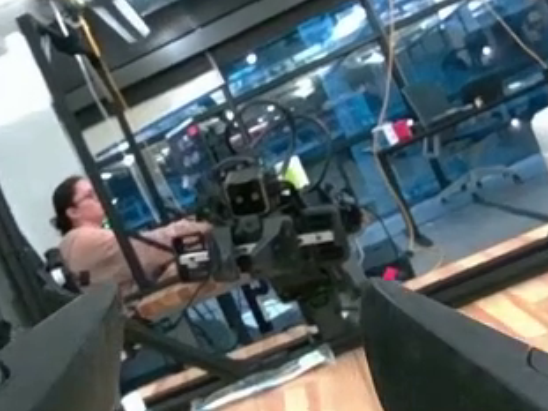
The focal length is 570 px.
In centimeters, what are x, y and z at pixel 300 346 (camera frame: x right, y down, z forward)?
(3.4, 19.6, 80.7)

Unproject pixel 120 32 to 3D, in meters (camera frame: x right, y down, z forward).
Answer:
(-1.197, -1.347, 4.376)

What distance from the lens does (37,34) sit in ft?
7.05

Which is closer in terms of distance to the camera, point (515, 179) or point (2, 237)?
point (2, 237)

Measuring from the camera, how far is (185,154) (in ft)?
13.14

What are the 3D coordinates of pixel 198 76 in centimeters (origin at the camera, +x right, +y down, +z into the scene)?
(-62.6, -104.9, 466.5)

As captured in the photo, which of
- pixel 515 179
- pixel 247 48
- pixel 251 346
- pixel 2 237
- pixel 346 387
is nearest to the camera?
pixel 346 387

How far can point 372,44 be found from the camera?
472.4 cm

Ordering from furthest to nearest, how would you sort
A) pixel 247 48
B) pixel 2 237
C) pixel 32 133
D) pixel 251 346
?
pixel 247 48, pixel 32 133, pixel 251 346, pixel 2 237

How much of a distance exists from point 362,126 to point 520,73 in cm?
129.0

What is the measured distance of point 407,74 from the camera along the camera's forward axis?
473.2 cm

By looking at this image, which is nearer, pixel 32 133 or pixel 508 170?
pixel 32 133

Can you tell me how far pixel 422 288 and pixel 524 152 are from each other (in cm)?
446.8

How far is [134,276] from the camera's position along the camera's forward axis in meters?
2.04

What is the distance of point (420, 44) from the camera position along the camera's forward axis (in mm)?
4732

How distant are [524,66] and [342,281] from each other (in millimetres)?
4567

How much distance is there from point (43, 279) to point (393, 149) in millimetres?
4172

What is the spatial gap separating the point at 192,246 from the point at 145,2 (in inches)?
169.92

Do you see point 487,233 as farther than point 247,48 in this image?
No

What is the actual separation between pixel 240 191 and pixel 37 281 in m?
0.32

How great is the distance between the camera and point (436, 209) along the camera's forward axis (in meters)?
4.88

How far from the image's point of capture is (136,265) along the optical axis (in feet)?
6.58

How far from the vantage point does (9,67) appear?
147.29 inches
